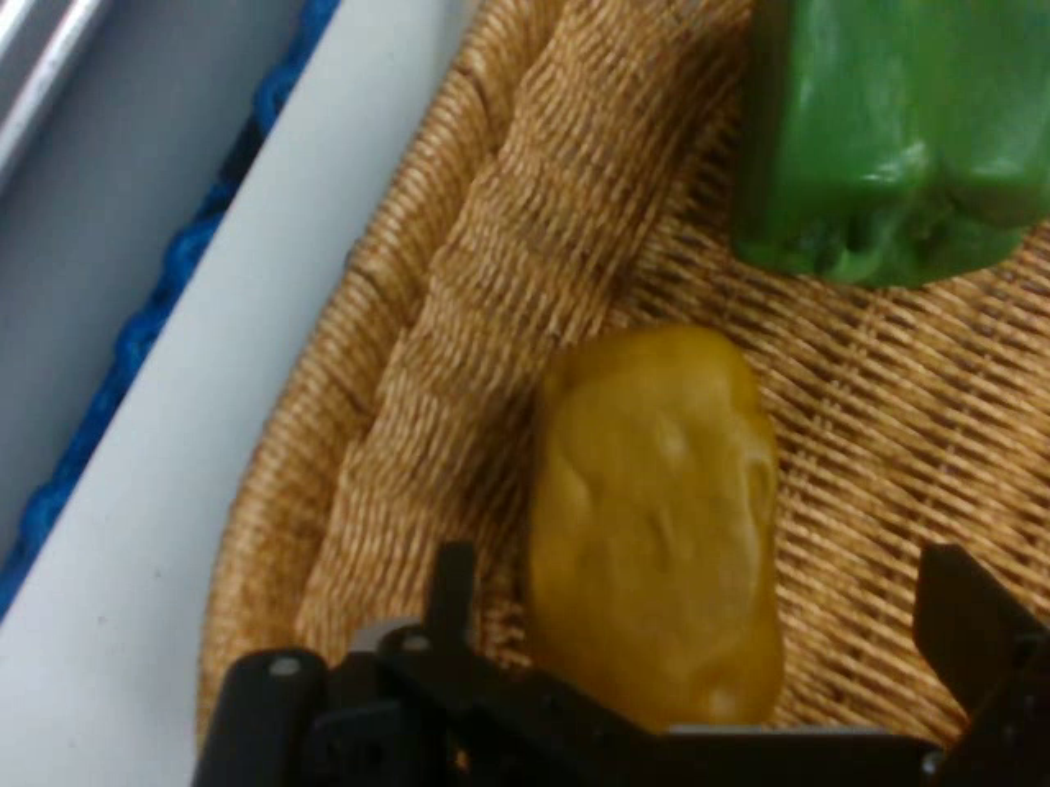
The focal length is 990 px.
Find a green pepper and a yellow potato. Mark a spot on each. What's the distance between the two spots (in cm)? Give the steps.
Green pepper: pixel (886, 133), depth ≈ 20.3 cm
Yellow potato: pixel (657, 525), depth ≈ 20.3 cm
Gap in the image plane ≈ 9.2 cm
Depth gap = 20.3 − 20.3 = 0.0 cm
Total distance = √(gap in the image plane² + depth gap²) = √(9.2² + 0.0²) = 9.2 cm
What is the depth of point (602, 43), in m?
0.250
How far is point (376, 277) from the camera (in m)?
0.218
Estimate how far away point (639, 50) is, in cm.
25.4
